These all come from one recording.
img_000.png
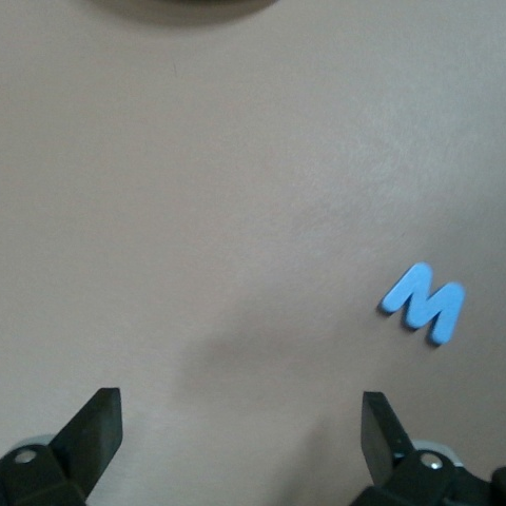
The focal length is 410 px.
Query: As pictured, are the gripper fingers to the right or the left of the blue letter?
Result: left
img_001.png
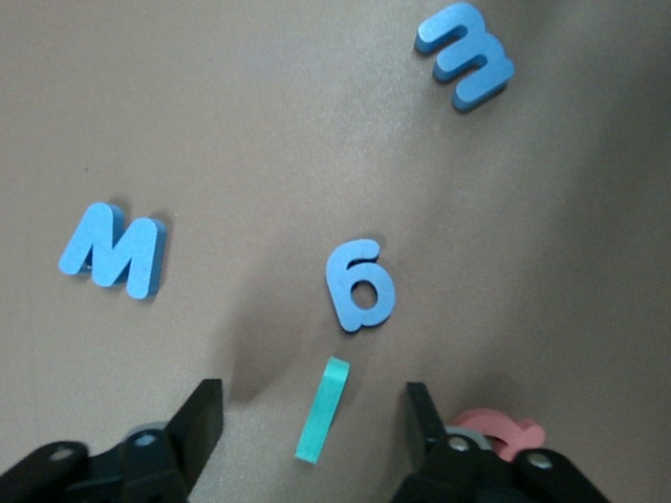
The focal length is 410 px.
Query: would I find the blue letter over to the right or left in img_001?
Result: left
